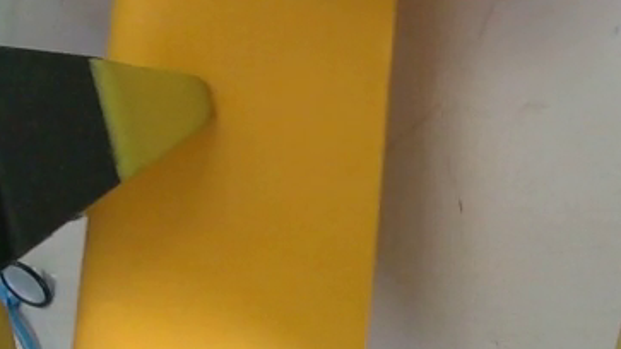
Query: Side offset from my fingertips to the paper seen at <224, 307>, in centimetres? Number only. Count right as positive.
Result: -2.8
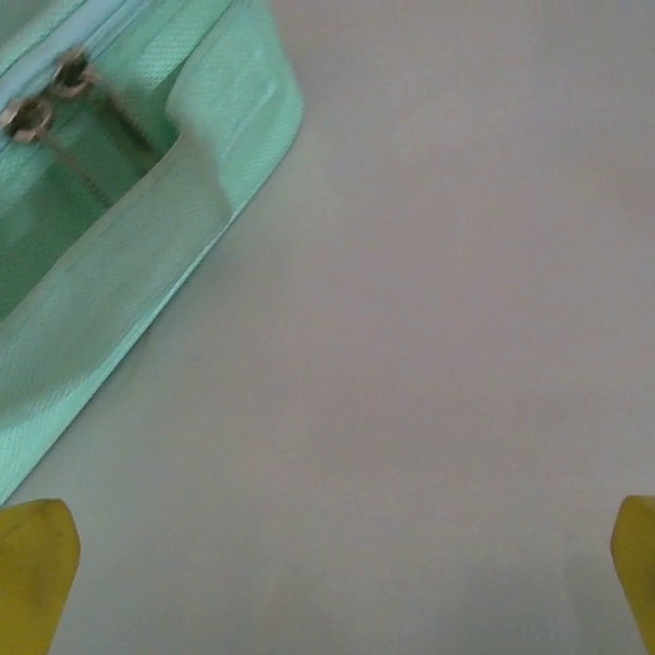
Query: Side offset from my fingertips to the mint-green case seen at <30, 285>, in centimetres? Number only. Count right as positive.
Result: -8.4
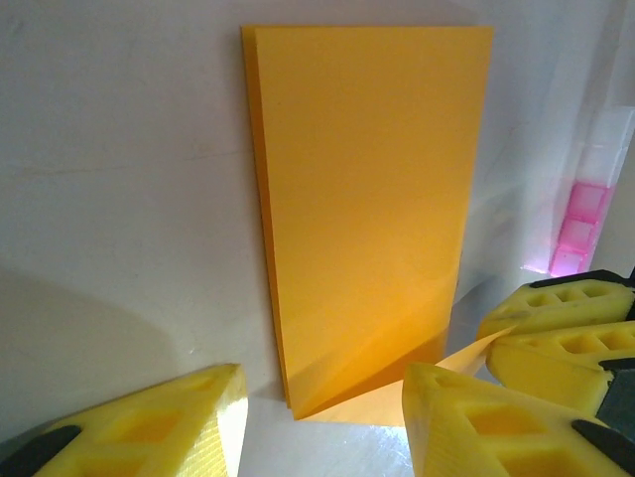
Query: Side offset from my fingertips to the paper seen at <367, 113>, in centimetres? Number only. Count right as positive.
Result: 1.1
